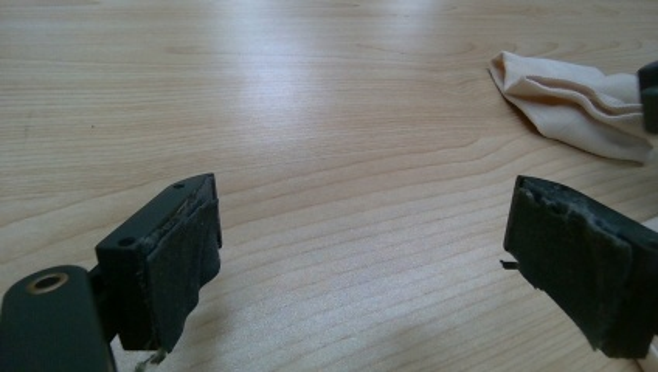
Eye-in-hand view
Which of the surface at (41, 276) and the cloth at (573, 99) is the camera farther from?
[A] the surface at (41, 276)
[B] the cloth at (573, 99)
B
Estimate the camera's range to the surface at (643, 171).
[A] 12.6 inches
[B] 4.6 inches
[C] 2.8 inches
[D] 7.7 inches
D
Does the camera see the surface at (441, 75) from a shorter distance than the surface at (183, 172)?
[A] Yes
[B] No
B
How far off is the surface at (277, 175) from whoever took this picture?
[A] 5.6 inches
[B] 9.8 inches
A
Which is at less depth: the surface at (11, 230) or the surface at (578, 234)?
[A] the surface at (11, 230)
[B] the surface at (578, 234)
B
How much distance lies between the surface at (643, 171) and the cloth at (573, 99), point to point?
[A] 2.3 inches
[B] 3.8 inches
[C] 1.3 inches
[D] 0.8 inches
A
